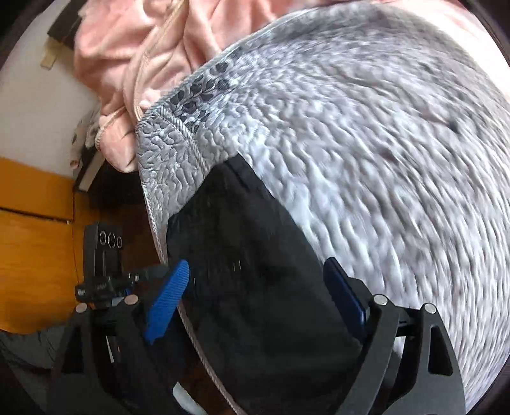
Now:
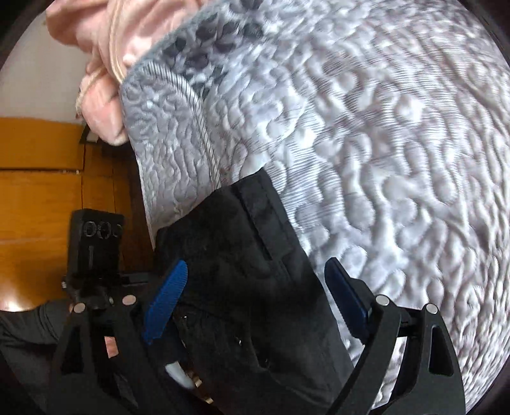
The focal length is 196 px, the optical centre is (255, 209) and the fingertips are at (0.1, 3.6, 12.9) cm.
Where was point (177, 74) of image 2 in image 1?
[176, 116]
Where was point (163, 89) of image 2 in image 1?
[166, 127]
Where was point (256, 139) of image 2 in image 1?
[232, 145]
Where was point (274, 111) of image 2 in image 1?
[241, 129]
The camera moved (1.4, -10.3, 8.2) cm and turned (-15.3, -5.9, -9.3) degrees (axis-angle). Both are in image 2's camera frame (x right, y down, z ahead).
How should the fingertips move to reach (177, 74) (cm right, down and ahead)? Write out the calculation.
Match in image 1: (176, 116)
Lens distortion: too large to triangulate
Depth by eye: about 16.7 cm
Right of the camera: about -8.7 cm
Down from the camera: about -15.0 cm
From the fingertips = (right, down, depth) - fingertips = (-8.7, -15.0, 16.7) - (0.1, 3.6, 12.9) = (-8.8, -18.6, 3.8) cm
Would closing now pinch that exact spot? no
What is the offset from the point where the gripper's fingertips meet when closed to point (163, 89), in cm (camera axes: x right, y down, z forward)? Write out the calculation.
Match in image 1: (166, 127)
Lens distortion: too large to triangulate
Depth by eye: about 17.9 cm
Right of the camera: about -10.8 cm
Down from the camera: about -14.0 cm
From the fingertips = (right, down, depth) - fingertips = (-10.8, -14.0, 17.9) - (0.1, 3.6, 12.9) = (-10.9, -17.6, 5.0) cm
Would closing now pinch that exact spot? no
